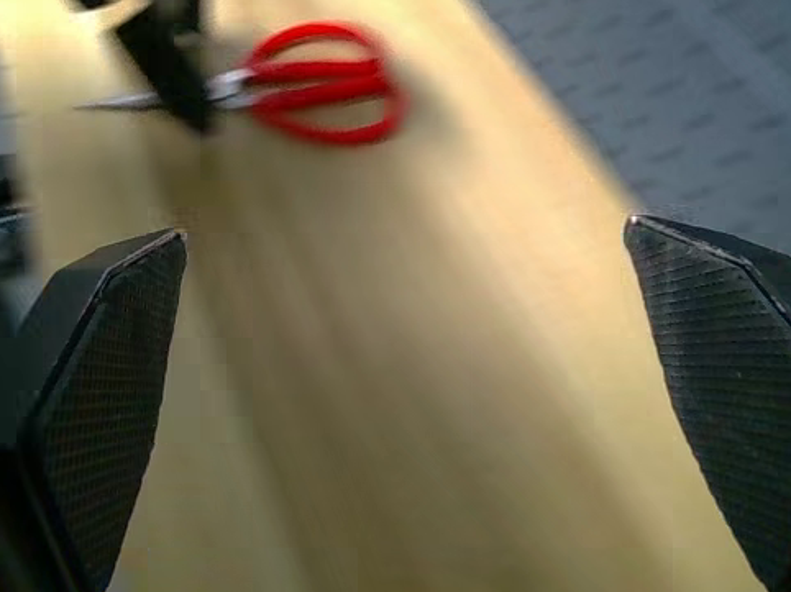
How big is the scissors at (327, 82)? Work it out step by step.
True size ~ 9.3 cm
Edge pixels: (252, 53), (405, 113)
Apparent size = sqrt((405 - 252)**2 + (113 - 53)**2) = 164 px
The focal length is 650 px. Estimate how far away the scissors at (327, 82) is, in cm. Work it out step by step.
Distance from the camera = focal length * true size / apparent size = 650 * 9.3 / 164 = 36.9 cm
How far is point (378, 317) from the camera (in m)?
0.283
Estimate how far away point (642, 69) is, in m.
0.331
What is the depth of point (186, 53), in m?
0.295
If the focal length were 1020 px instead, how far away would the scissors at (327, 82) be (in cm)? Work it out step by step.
Distance from the camera = focal length * true size / apparent size = 1020 * 9.3 / 164 = 57.8 cm
